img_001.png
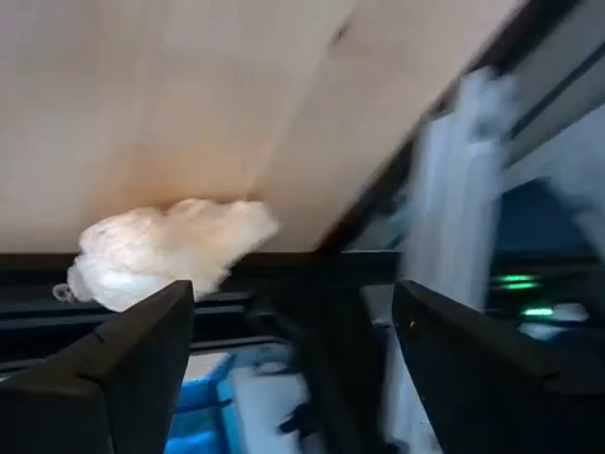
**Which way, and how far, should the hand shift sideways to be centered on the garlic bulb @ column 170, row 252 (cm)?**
Left: 4.0 centimeters

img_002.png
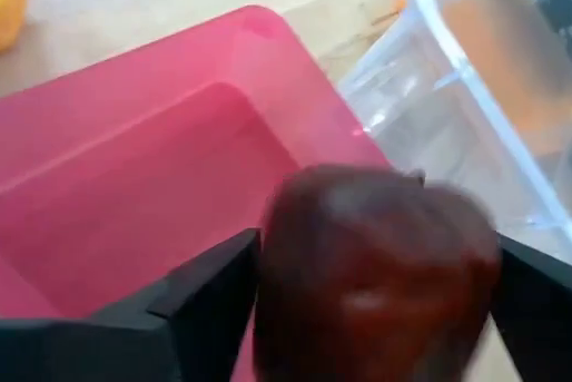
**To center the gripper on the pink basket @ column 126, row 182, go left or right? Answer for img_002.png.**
Left

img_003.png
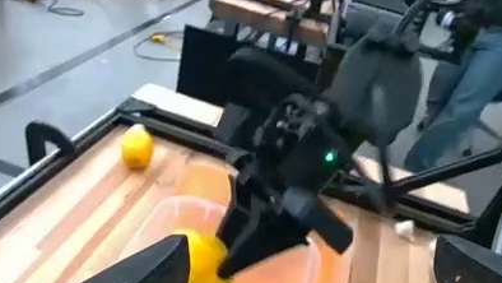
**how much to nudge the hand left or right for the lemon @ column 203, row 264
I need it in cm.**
Left: 7.6 centimeters

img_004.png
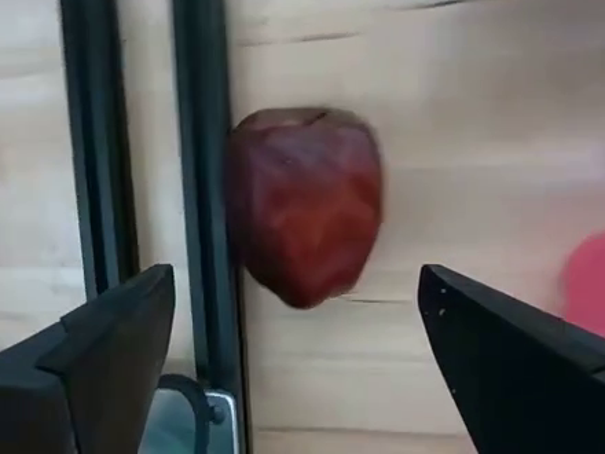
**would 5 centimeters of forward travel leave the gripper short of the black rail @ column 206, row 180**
Yes

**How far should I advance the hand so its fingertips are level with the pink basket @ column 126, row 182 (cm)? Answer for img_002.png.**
9.8 centimeters

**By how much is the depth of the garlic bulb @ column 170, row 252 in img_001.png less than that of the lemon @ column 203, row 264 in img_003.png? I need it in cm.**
21.8 centimeters

